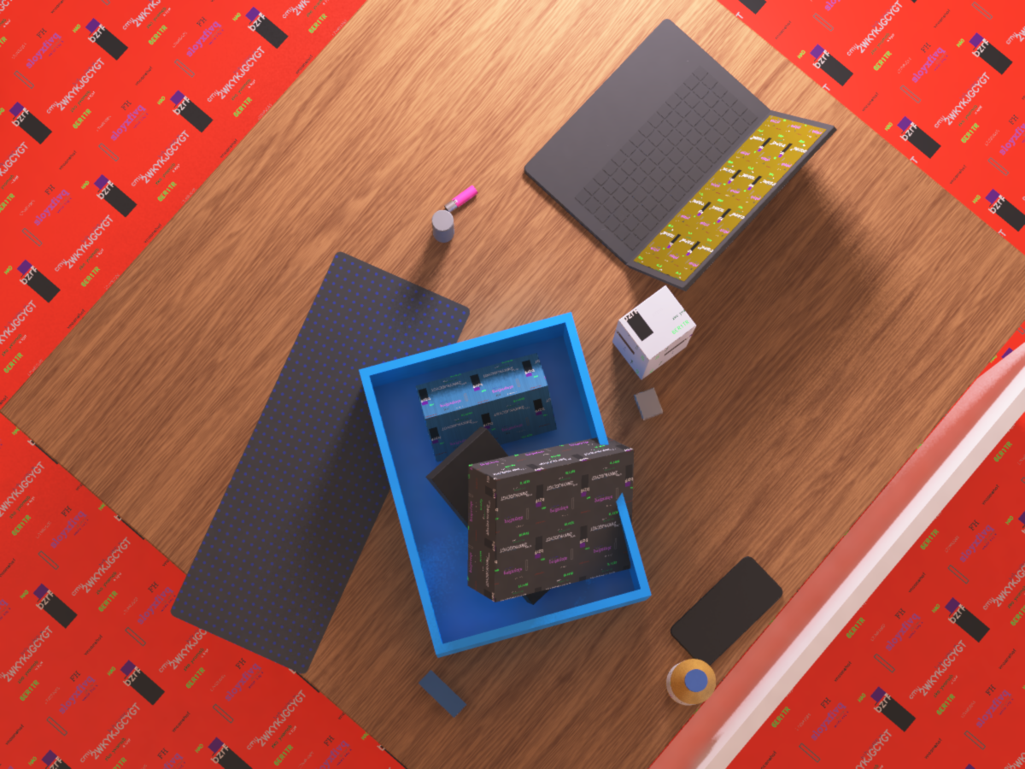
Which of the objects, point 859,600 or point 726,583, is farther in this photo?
point 726,583

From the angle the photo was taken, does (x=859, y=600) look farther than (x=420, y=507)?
No

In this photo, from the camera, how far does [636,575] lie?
11.411ft

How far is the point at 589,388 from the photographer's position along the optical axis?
3.509 m

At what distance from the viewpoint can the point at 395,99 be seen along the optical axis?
3.687m

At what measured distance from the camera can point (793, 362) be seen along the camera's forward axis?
3.638 metres

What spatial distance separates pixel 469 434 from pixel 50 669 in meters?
1.189

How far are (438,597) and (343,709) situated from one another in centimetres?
20.2

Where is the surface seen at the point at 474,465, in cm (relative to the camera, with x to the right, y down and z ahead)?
(-5.0, 10.7, 341.4)

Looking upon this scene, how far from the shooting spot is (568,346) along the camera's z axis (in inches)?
141.34

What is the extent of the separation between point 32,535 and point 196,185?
2.191 ft

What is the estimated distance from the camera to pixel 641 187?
3.659m

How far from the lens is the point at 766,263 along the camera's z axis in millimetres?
3657

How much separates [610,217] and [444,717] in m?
0.739

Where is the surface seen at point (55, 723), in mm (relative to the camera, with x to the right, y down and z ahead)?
(-774, 574, 4379)

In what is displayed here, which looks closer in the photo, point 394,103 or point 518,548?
point 518,548

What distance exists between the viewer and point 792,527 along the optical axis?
3.605 metres
